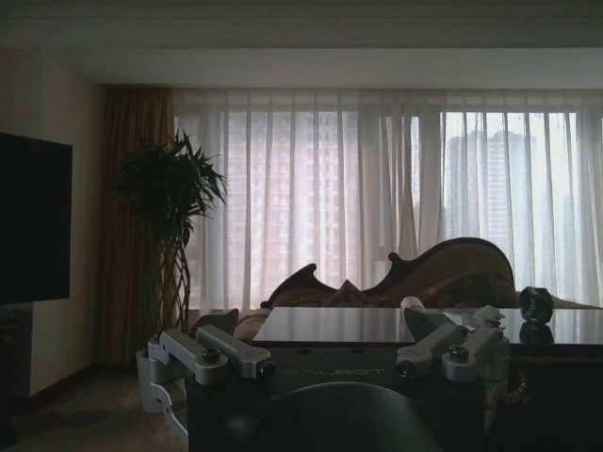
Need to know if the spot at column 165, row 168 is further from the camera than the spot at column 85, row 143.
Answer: no
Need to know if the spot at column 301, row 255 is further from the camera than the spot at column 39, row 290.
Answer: yes
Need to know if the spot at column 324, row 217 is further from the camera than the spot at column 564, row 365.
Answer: yes
